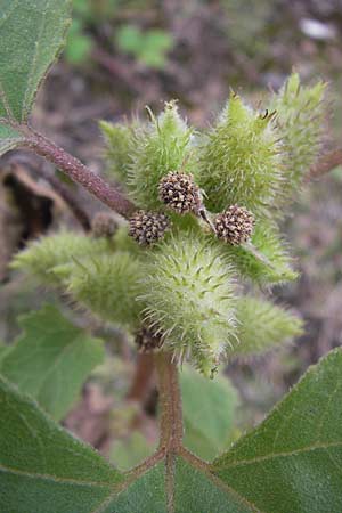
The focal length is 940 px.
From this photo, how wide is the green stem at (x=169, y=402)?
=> 0.3 cm
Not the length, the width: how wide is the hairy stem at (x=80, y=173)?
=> 0.3 cm
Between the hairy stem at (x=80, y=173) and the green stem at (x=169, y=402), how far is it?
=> 3.8 cm
